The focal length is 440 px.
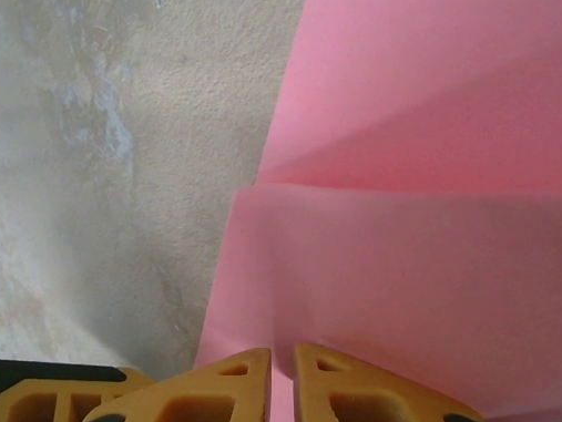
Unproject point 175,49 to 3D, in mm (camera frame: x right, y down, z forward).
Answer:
(-22, -34, 91)

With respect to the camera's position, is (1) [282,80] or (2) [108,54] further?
(2) [108,54]

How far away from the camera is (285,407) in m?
0.096

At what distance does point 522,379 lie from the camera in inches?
2.38

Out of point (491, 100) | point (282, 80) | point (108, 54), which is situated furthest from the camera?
point (108, 54)

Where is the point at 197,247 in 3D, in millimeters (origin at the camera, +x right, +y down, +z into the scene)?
(-20, 9, 107)

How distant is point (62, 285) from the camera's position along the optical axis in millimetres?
181

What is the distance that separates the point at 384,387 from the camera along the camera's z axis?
7.2cm

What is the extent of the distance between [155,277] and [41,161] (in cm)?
6.9

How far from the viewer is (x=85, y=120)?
0.125 m

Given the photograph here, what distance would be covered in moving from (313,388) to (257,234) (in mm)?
31

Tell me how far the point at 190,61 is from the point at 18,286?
195 millimetres

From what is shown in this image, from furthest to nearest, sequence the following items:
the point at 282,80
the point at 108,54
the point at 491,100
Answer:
the point at 108,54 > the point at 282,80 > the point at 491,100

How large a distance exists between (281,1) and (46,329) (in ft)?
0.694

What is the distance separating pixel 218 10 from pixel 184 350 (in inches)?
3.67

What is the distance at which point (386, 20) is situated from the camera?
5.9cm

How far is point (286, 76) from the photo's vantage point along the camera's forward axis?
7.4 centimetres

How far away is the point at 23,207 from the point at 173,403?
150 mm

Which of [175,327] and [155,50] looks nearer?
[155,50]

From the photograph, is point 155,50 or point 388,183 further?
point 155,50

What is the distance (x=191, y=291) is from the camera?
115 millimetres

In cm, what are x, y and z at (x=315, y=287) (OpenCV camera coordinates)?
(0.6, 1.4, 8.1)

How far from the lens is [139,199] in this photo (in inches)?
4.68
